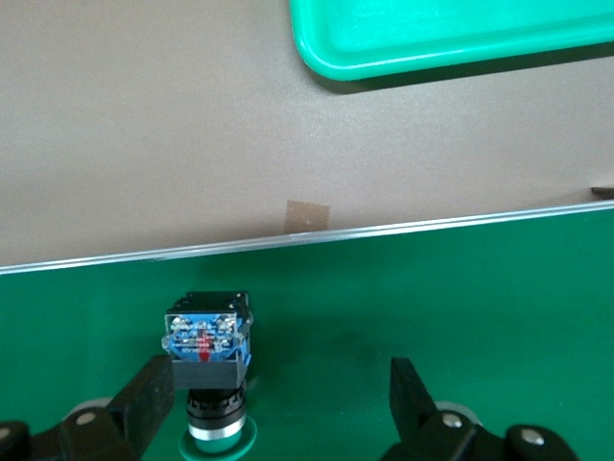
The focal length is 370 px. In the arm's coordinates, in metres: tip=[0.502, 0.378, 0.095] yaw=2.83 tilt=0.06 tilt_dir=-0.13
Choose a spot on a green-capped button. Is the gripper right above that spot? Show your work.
Green-capped button: at (206, 347)
Where the gripper would land: (292, 335)
Gap right in the picture ~ -0.036 m
Gap up in the picture ~ 0.007 m, after correcting for the viewing angle (in raw pixels, the point is below the landing spot)
Picture right, in the arm's axes = (cos(yaw), sin(yaw)) = (cos(2.83), sin(2.83)) = (-0.952, 0.307)
Picture up, in the arm's axes = (-sin(yaw), cos(yaw)) = (-0.307, -0.952)
Move = gap right * picture right + gap up * picture up = -0.036 * (-0.952, 0.307) + 0.007 * (-0.307, -0.952) = (0.032, -0.018) m
New position = tip + move = (0.502, 0.378) + (0.032, -0.018) = (0.534, 0.360) m
Distance to move = sqrt(0.032**2 + (-0.018)**2) = 0.037 m
Lined up (within 0.02 m)? 0.037 >= 0.02, so no
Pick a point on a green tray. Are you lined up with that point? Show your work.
Green tray: at (451, 39)
Where the gripper would land: (292, 335)
Gap right in the picture ~ 0.096 m
Gap up in the picture ~ 0.168 m
Picture right, in the arm's axes = (cos(yaw), sin(yaw)) = (cos(2.83), sin(2.83)) = (-0.952, 0.307)
Picture up, in the arm's axes = (-sin(yaw), cos(yaw)) = (-0.307, -0.952)
Move = gap right * picture right + gap up * picture up = 0.096 * (-0.952, 0.307) + 0.168 * (-0.307, -0.952) = (-0.143, -0.130) m
New position = tip + move = (0.502, 0.378) + (-0.143, -0.130) = (0.359, 0.248) m
Distance to move = sqrt((-0.143)**2 + (-0.130)**2) = 0.193 m
Lined up (within 0.02 m)? 0.193 >= 0.02, so no
